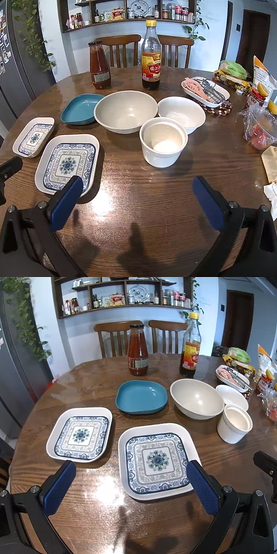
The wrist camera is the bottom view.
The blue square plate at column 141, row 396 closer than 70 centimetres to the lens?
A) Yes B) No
A)
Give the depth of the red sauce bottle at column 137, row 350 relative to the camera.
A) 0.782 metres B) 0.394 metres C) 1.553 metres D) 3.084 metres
B)
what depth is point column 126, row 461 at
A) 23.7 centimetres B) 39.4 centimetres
A)
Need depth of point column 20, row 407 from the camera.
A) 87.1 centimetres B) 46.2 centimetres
A)
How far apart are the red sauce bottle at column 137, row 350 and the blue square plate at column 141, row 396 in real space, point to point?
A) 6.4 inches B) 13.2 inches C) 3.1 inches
A)
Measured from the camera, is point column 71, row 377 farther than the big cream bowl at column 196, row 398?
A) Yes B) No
A)
